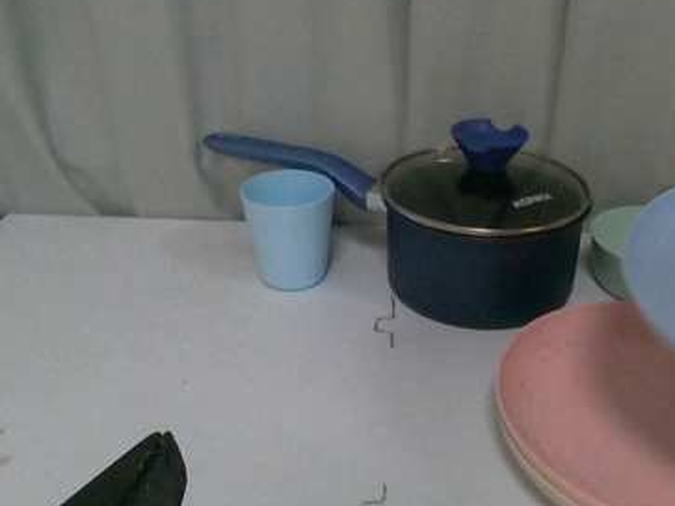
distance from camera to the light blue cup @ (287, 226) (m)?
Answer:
The camera is 0.592 meters from the light blue cup @ (287, 226).
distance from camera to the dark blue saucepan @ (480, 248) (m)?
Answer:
The camera is 0.530 meters from the dark blue saucepan @ (480, 248).
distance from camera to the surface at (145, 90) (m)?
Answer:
The camera is 0.664 meters from the surface at (145, 90).
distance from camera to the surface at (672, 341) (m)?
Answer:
The camera is 0.359 meters from the surface at (672, 341).
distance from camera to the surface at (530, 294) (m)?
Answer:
The camera is 0.558 meters from the surface at (530, 294).
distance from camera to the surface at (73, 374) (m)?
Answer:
The camera is 0.543 meters from the surface at (73, 374).
